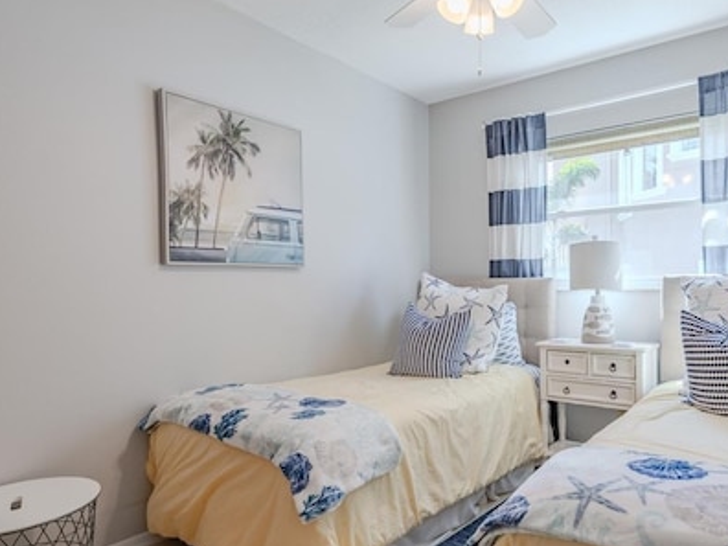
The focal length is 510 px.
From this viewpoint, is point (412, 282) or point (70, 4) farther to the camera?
point (412, 282)

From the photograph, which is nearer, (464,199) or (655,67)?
(655,67)

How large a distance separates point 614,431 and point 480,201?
2.23 metres

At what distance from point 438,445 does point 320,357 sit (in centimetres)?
114

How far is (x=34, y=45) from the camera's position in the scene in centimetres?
206

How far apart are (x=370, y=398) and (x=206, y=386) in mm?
797

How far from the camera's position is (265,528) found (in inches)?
66.7

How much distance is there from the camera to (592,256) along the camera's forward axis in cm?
269

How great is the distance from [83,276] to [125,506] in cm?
98

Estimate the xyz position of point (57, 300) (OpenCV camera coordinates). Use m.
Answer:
(-1.17, 0.11, 2.06)

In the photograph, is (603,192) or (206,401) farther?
(603,192)

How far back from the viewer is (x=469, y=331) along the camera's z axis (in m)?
2.74

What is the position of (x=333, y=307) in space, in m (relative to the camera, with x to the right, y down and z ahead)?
(-0.17, 0.22, 3.13)

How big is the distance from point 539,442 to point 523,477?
0.70ft

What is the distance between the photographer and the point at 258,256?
2.71 meters

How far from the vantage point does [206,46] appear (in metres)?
2.57

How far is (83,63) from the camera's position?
7.17 feet

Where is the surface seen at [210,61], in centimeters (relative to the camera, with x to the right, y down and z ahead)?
(-72, -100, 258)

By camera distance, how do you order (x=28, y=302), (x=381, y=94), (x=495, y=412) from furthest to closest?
(x=381, y=94), (x=495, y=412), (x=28, y=302)

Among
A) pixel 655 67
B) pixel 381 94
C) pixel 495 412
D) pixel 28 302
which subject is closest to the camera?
pixel 28 302

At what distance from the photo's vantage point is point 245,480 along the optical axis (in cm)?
179

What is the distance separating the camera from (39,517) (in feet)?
5.31

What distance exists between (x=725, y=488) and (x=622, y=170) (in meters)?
2.46
